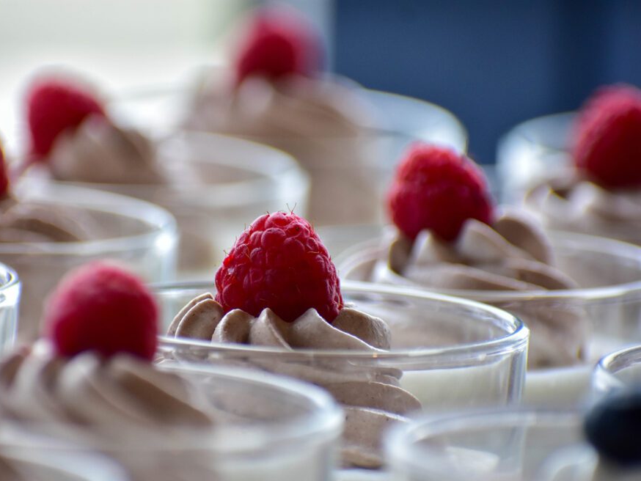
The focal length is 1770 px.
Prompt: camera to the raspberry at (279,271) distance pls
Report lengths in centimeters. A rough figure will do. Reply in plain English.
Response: The raspberry at (279,271) is at a depth of 34cm.

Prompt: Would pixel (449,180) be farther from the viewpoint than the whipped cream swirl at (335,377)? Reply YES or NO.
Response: YES

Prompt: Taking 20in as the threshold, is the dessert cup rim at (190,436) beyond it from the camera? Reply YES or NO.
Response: NO

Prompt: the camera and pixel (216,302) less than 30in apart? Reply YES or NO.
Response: YES

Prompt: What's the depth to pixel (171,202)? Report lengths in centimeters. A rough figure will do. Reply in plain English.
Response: The camera is separated from pixel (171,202) by 49cm.

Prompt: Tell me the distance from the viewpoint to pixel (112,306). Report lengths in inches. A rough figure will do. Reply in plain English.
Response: The depth of pixel (112,306) is 11in.

